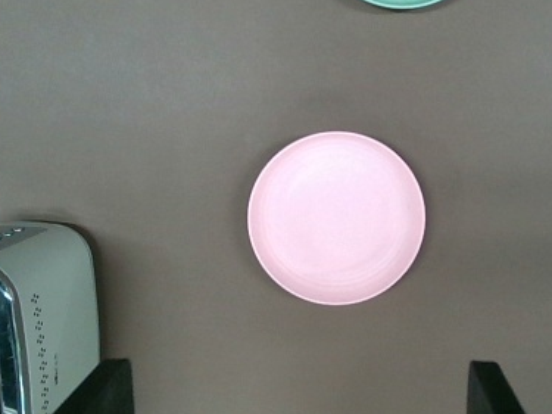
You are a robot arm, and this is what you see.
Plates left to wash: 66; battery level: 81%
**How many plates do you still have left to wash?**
66 plates

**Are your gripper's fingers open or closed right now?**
They are open, with a wide gap between them.

**Looking at this photo, what's the depth of the pink plate at pixel column 334, row 217? Measure in cm. Just the number.**
65.7

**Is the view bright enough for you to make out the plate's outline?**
Yes, the lighting is good enough that the plate's outline shows clearly.

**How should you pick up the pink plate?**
Grip it gently by the rim and keep it level as you lift it.

